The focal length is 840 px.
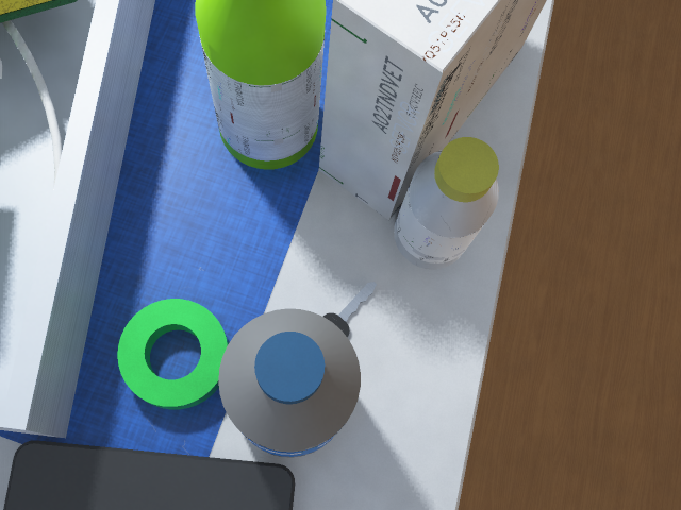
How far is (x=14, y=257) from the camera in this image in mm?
501

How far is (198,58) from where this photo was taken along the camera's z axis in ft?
1.791

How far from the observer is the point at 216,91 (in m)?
0.451

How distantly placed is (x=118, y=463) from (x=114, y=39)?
0.784 ft

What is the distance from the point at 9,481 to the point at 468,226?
0.289m

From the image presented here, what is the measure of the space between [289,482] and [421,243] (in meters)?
0.154

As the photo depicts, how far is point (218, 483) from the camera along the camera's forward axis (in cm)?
46.8

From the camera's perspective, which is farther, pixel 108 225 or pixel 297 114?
pixel 108 225

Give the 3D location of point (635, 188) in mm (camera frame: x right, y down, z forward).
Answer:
(474, -107, 1339)

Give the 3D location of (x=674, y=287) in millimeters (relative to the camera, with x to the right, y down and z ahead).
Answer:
(519, 50, 1299)

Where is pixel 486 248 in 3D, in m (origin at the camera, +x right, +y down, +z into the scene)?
(0.092, -0.004, 0.523)

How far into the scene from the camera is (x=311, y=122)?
0.494m

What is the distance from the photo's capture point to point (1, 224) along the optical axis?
50.6 centimetres

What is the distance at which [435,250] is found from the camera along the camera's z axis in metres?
0.477

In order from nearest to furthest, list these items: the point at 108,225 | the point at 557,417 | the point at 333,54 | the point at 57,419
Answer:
the point at 333,54
the point at 57,419
the point at 108,225
the point at 557,417

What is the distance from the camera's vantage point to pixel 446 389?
49.8cm

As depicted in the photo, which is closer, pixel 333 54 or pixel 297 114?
pixel 333 54

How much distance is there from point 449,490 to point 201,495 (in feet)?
0.464

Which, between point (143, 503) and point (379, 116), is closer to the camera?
point (379, 116)

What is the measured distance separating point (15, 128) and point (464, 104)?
0.278 meters

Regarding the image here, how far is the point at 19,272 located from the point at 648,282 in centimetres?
104.4

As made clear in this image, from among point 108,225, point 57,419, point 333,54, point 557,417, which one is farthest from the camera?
point 557,417

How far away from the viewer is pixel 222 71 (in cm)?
41.6
